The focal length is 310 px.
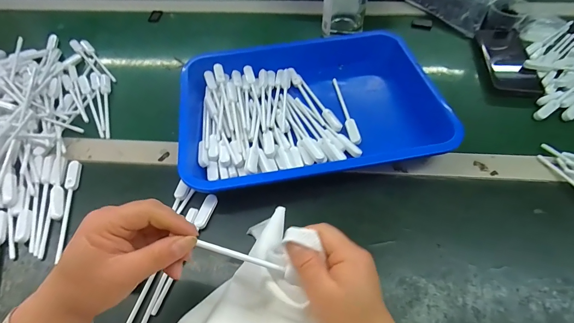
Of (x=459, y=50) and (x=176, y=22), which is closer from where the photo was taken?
(x=459, y=50)

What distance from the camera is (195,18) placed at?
2.241 feet

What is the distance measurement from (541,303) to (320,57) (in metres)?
0.447

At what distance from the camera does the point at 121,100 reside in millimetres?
535

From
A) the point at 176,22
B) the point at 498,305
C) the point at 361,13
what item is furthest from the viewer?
the point at 176,22

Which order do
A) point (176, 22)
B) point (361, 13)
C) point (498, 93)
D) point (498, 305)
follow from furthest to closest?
1. point (176, 22)
2. point (361, 13)
3. point (498, 93)
4. point (498, 305)

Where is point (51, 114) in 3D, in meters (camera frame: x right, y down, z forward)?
(-0.361, -0.072, 0.481)

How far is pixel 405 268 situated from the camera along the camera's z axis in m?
0.357

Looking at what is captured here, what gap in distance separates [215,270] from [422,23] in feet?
1.960

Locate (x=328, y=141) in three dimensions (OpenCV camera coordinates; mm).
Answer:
(56, -27, 429)

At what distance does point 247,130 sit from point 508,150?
1.203 ft

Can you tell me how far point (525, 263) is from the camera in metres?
0.351

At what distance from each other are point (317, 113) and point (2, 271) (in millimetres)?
437

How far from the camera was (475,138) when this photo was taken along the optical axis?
45.8cm

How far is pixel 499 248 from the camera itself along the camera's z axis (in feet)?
1.180

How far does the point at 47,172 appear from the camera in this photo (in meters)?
0.426

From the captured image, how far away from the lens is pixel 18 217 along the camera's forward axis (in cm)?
39.0

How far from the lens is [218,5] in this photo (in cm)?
70.1

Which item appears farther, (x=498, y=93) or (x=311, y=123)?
(x=498, y=93)

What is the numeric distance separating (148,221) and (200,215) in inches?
5.82

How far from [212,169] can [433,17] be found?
53.9 cm

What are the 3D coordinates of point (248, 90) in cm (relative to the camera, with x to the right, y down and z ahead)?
(-6.1, -11.2, 49.8)

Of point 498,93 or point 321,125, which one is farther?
point 498,93
